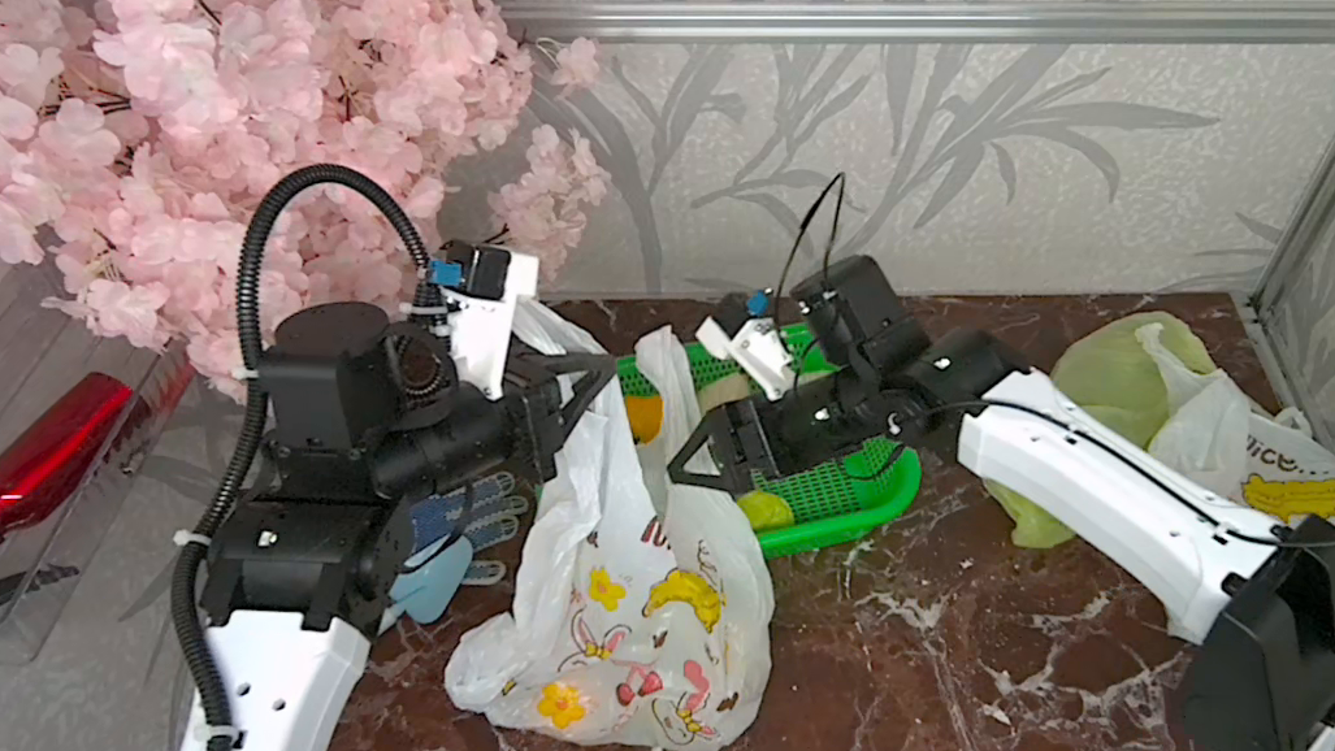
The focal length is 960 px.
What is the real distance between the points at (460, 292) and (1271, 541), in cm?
47.2
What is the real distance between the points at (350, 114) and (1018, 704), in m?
0.763
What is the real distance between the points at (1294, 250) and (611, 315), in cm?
85.5
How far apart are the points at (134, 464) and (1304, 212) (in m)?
1.218
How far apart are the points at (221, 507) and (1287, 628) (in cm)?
55.1
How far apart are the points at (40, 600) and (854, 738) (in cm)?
63.3
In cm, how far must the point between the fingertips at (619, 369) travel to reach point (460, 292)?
13.5
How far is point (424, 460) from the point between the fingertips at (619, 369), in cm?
15.6
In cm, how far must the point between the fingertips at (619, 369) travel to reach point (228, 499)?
25.3
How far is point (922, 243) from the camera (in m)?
1.215
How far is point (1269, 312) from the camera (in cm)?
125.9
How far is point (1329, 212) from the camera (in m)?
1.134
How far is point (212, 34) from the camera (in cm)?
49.7
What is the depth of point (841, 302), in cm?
64.7
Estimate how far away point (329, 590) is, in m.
0.459
